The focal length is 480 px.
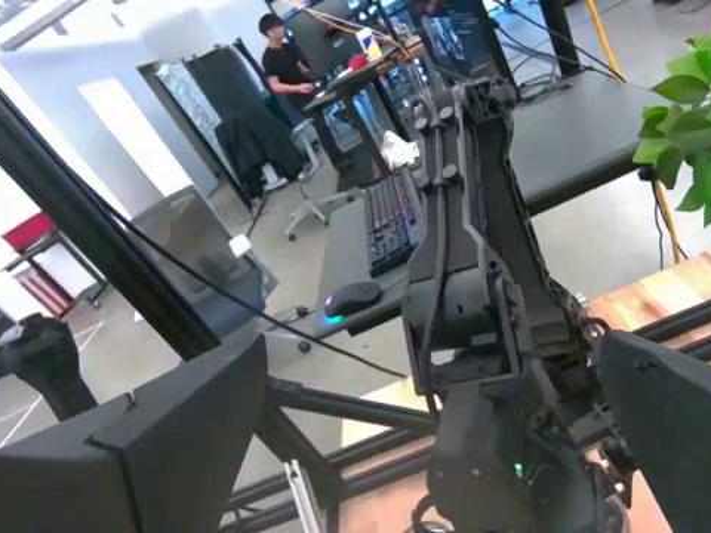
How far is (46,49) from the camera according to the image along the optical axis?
411.4 cm

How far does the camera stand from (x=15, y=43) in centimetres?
409.8

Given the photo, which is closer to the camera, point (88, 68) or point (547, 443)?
point (547, 443)

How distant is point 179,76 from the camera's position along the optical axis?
12.979ft

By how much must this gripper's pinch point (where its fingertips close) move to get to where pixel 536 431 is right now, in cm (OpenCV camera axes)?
(11.3, 10.1, 22.9)

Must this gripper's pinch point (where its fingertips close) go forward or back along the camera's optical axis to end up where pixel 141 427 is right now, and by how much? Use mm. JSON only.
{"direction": "back", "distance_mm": 43}

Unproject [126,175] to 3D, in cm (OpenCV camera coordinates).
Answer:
(-200.0, -80.1, 436.1)

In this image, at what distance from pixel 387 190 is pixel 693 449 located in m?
1.223

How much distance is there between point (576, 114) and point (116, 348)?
11.736ft

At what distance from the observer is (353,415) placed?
1.921 ft

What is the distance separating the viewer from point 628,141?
758 millimetres

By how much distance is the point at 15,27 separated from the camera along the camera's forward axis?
399.4 centimetres

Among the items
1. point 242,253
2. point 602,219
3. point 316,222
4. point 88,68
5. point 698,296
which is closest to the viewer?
point 698,296

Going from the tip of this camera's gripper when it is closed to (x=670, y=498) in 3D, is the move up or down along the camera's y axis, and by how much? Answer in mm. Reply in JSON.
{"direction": "down", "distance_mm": 22}

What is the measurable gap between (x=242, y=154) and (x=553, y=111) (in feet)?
10.259

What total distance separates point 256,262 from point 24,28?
308.1 centimetres

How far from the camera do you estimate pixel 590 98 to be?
97.7cm

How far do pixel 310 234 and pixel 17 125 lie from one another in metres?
3.213

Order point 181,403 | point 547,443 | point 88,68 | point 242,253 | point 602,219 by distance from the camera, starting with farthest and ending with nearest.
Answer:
point 88,68 > point 242,253 > point 602,219 > point 547,443 > point 181,403

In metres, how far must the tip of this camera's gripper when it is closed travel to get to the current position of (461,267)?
0.218

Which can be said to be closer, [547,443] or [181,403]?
[181,403]

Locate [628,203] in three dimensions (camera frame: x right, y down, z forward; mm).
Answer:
(1292, -298, 2164)

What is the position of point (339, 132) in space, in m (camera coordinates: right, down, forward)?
(-0.112, -1.033, 3.718)

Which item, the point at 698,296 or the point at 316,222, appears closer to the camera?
the point at 698,296

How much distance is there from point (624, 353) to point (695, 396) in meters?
0.020

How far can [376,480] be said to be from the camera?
2.125ft

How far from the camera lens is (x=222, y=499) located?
0.087 metres
